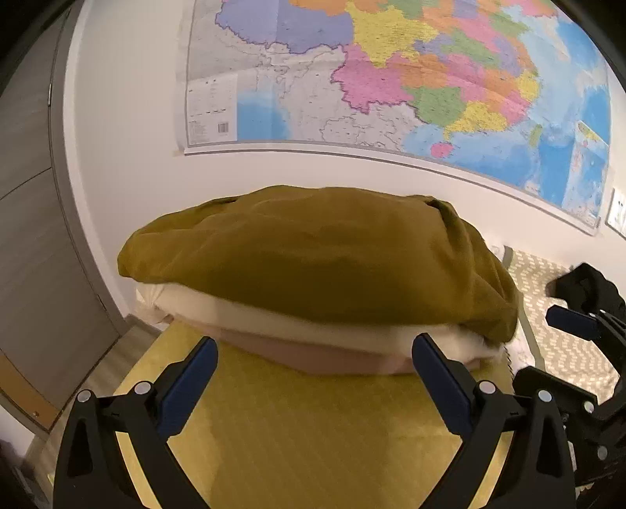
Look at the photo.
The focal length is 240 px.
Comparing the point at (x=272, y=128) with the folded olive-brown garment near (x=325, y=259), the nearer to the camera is the folded olive-brown garment near (x=325, y=259).
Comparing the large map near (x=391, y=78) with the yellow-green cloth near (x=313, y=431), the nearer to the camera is the yellow-green cloth.
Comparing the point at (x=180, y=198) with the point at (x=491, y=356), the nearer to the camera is the point at (x=491, y=356).
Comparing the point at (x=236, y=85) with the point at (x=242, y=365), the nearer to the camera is the point at (x=242, y=365).
